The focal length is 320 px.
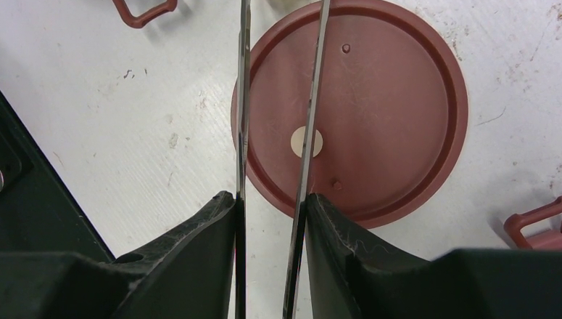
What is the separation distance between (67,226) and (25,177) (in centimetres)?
5.8

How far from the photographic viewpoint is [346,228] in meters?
0.096

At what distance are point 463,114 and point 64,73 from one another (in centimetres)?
29.3

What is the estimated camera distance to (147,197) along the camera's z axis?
24.9 cm

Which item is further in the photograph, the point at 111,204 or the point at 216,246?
the point at 111,204

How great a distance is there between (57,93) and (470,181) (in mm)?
316

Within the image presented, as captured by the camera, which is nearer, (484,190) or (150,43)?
(484,190)

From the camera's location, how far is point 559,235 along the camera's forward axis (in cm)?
18.3

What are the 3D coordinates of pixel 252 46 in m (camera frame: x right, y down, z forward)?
(-0.019, -0.077, 0.215)

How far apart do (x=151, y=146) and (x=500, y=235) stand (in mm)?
251

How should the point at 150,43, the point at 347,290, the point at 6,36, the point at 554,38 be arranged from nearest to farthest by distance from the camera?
1. the point at 347,290
2. the point at 554,38
3. the point at 150,43
4. the point at 6,36

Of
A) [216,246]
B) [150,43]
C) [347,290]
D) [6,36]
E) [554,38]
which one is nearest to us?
[347,290]

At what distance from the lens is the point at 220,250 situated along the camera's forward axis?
100mm

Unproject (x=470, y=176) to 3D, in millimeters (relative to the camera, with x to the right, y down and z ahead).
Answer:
(120, 11, 199)

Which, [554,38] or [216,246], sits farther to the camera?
[554,38]

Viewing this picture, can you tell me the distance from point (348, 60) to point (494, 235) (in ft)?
0.477

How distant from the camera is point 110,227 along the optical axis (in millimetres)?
260

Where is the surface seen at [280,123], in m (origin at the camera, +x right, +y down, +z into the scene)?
(-0.001, -0.024, 0.215)

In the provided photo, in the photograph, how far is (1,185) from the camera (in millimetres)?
268

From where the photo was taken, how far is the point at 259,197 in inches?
9.06

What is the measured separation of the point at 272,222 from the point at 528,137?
0.171 m

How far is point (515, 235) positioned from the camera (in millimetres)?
181

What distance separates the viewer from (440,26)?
19.1 centimetres
